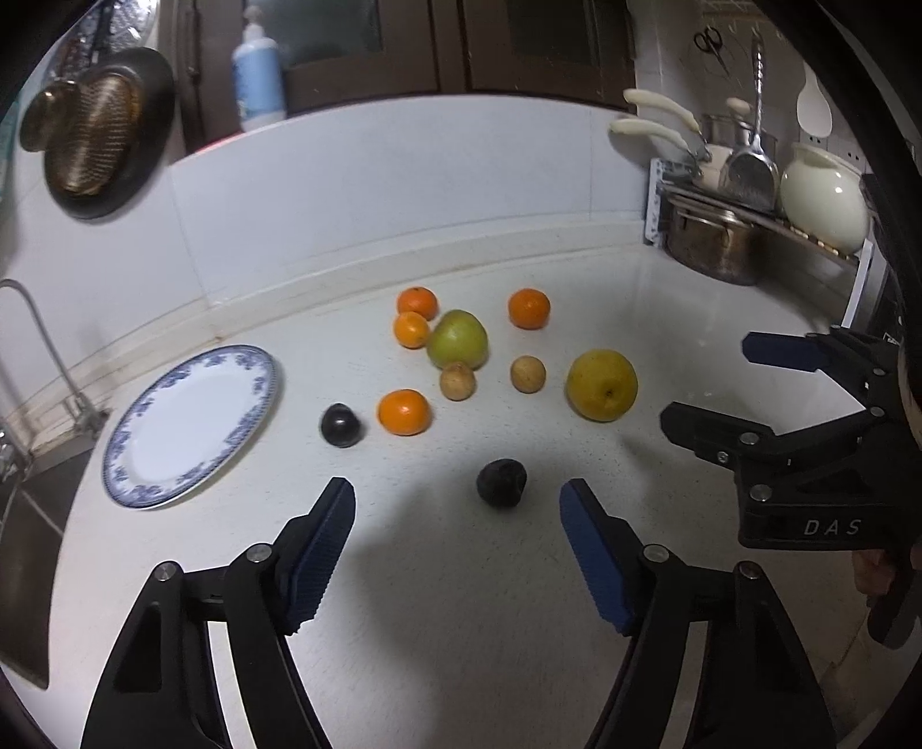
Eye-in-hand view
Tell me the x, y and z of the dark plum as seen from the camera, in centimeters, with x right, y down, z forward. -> 2.4, 4.8, 17.9
